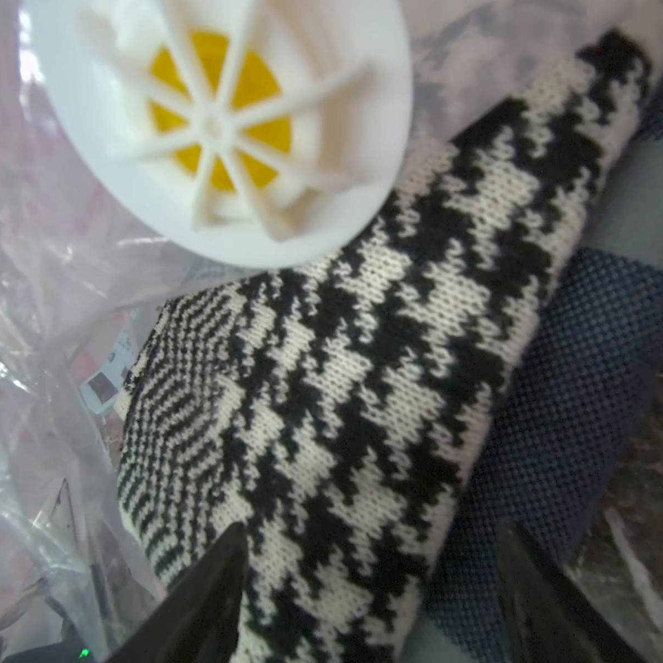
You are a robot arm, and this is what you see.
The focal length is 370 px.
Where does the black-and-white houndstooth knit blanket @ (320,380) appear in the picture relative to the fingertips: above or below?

above

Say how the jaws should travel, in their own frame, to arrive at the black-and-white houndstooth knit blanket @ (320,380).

0.6 inches left, 1.1 inches up, 1.1 inches forward

